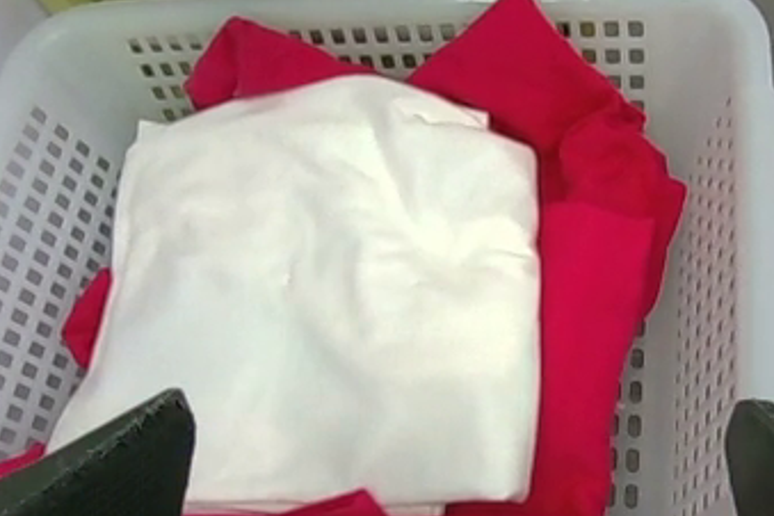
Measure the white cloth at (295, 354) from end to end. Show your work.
Physical size ≈ 18.3 cm
Edges: (291, 504), (304, 87)
Size in the image = √((304 - 291)² + (504 - 87)²) = 417 px
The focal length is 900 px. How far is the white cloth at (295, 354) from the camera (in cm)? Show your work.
Distance = focal length × physical size / size in the image = 900 × 18.3 / 417 = 39.5 cm
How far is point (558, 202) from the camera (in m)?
0.40
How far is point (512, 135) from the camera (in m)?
0.41
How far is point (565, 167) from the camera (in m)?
0.40
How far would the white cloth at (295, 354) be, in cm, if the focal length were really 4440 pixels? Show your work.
Distance = focal length × physical size / size in the image = 4440 × 18.3 / 417 = 194.8 cm
